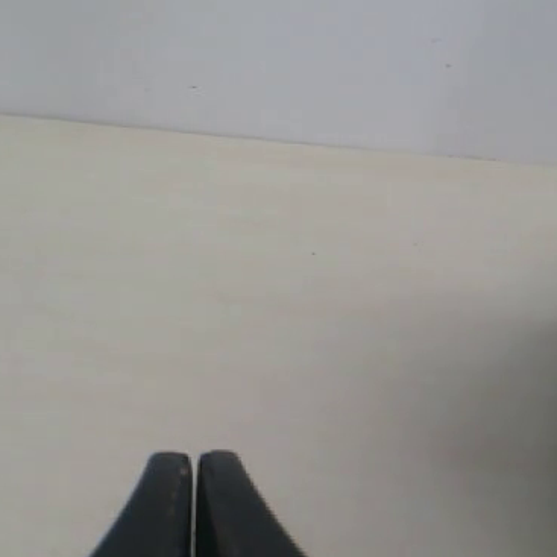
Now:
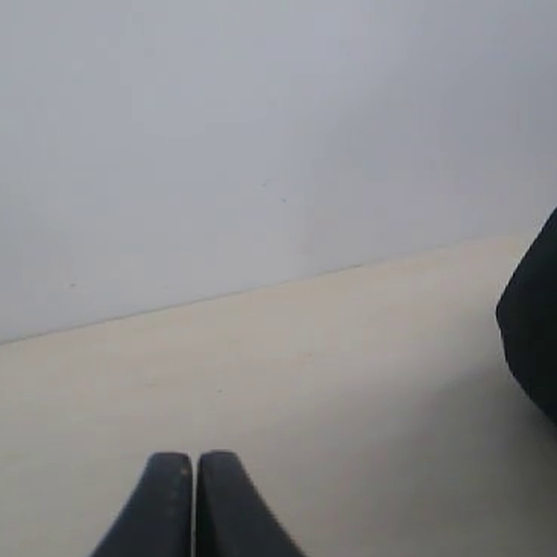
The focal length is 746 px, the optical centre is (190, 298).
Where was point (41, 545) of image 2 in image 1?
[108, 346]
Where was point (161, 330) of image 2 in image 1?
[270, 160]
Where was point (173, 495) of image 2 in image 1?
on the gripper
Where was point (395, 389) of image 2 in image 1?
[493, 309]
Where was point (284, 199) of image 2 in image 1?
[450, 61]
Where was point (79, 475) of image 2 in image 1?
[157, 289]
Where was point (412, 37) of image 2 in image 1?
out of view
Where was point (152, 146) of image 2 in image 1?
out of view
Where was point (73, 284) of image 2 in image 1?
[195, 82]
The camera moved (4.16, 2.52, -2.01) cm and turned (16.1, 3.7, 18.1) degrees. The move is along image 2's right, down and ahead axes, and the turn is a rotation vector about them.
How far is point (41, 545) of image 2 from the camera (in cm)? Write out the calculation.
Same point in image 1: (108, 346)
Lens distortion: small
With the camera's turn undone = (108, 346) rotated by (-16.1, -3.7, -18.1) degrees = (107, 598)
Parallax in x = 107 - 41 = 66 px
Pixels from centre = 107 - 190 = -83 px
Depth = (focal length * move right - pixels from centre * move ahead) / parallax = (746 * 4.16 - (-83) * (-2.01)) / 66 = (3103.36 - 166.83) / 66 = 2936.53 / 66 = 44.5 cm
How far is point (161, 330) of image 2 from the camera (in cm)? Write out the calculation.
Same point in image 1: (270, 160)
Lens distortion: small
With the camera's turn undone = (270, 160) rotated by (-16.1, -3.7, -18.1) degrees = (208, 358)
Parallax in x = 208 - 161 = 47 px
Pixels from centre = 208 - 190 = 18 px
Depth = (focal length * move right - pixels from centre * move ahead) / parallax = (746 * 4.16 - 18 * (-2.01)) / 47 = (3103.36 - (-36.18)) / 47 = 3139.54 / 47 = 66.8 cm
